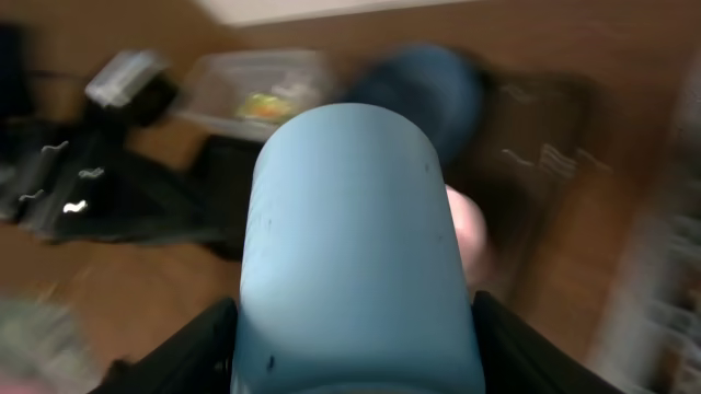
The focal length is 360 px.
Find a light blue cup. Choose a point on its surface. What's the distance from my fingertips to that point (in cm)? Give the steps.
Where the fingertips would meet: pixel (346, 325), depth ~ 9.5 cm
Light blue cup: pixel (356, 317), depth ~ 7.6 cm
Ahead = object depth - fingertip depth = 7.6 - 9.5 = -1.9 cm
Right of the fingertips ~ 0.2 cm
Down from the fingertips ~ -0.8 cm
Distance = sqrt(ahead**2 + right**2 + down**2) = sqrt((-1.9)**2 + 0.2**2 + (-0.8)**2) = 2.1 cm
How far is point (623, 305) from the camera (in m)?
0.275
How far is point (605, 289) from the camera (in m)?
0.287
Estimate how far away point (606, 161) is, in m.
0.322
